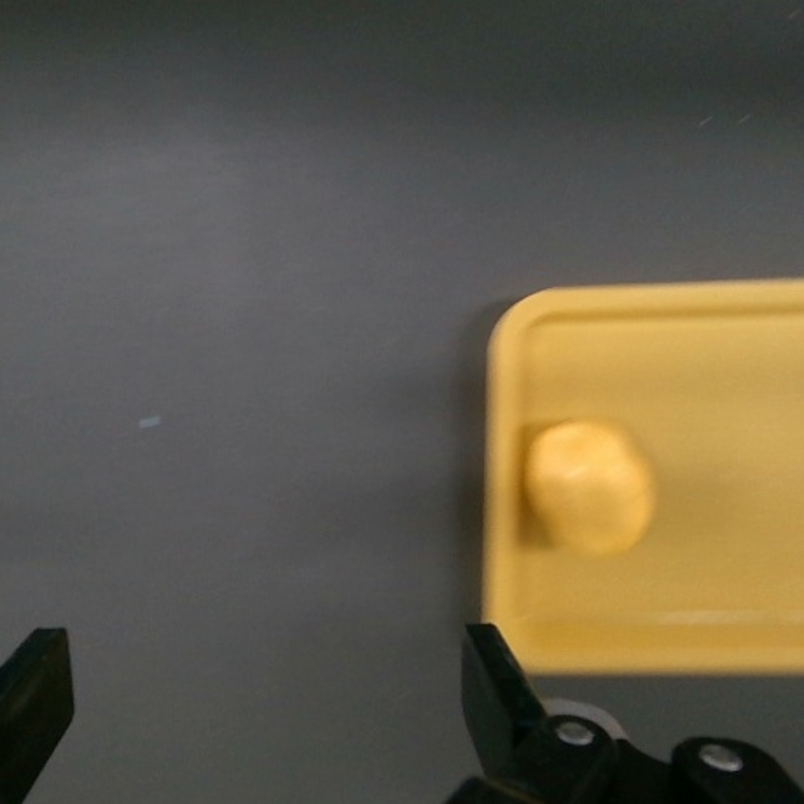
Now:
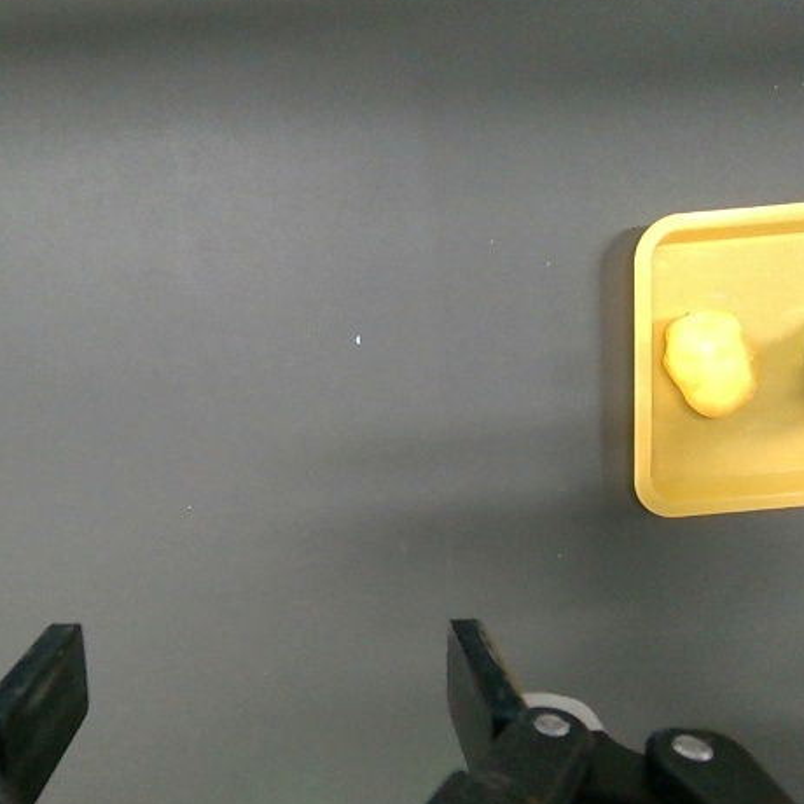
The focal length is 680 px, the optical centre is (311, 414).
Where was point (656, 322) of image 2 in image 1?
[527, 423]
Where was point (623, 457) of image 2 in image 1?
[481, 588]
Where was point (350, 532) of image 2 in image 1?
[140, 648]
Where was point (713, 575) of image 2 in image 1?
hidden
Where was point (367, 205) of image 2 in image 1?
[156, 253]
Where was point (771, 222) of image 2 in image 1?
[683, 308]
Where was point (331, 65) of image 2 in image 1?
[108, 70]
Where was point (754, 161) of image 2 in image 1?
[669, 222]
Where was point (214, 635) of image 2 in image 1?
out of view
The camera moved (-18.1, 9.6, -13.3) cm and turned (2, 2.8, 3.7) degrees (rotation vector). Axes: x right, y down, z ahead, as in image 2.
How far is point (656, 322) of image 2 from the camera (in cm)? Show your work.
Match in image 1: (527, 423)
Lens distortion: small
Without the rotation = (527, 423) rotated by (-2, -2.8, -3.7) degrees = (492, 434)
Shift in x = 492 − 656 = -164 px
Pixels from centre = 492 − 311 = 181 px
Depth = (focal length × move right − pixels from centre × move ahead) / shift = (680 × (-18.1) − 181 × (-13.3)) / (-164) = (-12308 − (-2407.3)) / (-164) = -9900.7 / (-164) = 60.4 cm
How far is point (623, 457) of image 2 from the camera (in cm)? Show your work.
Match in image 1: (481, 588)
Lens distortion: small
Without the rotation = (481, 588) rotated by (-2, -2.8, -3.7) degrees = (459, 601)
Shift in x = 459 − 623 = -164 px
Pixels from centre = 459 − 311 = 148 px
Depth = (focal length × move right − pixels from centre × move ahead) / shift = (680 × (-18.1) − 148 × (-13.3)) / (-164) = (-12308 − (-1968.4)) / (-164) = -10339.6 / (-164) = 63.0 cm
